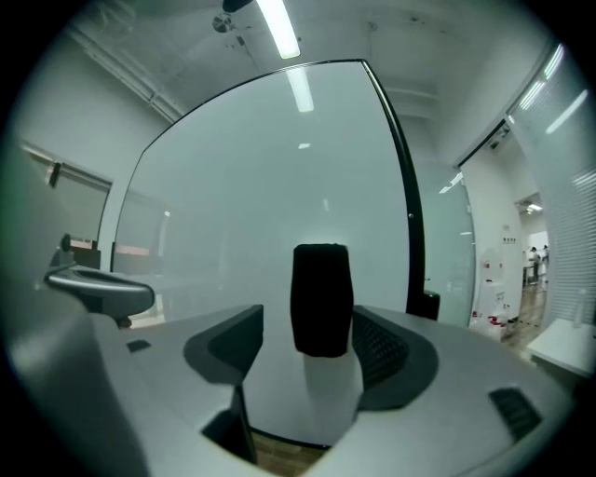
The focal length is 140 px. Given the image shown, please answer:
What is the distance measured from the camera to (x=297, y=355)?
0.474 feet

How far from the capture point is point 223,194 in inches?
8.34

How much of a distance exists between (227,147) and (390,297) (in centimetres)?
36.0

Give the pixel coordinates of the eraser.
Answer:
(322, 298)

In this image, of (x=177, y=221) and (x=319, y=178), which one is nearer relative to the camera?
(x=319, y=178)

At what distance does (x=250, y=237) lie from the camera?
0.608ft

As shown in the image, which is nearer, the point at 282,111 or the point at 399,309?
the point at 399,309

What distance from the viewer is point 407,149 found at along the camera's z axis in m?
0.15

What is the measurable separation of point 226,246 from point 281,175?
13.0cm

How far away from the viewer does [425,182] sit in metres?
0.14

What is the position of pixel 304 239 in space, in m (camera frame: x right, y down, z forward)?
(0.005, 0.003, 0.167)

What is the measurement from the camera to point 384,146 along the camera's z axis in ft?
0.53

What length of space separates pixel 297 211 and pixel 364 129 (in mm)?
166

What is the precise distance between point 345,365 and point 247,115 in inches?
18.67

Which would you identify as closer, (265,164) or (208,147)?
(265,164)

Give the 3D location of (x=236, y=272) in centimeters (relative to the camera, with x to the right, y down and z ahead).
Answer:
(-9.0, 4.9, 18.2)

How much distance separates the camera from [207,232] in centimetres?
20.8

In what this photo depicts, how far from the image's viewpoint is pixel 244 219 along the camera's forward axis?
0.633 feet
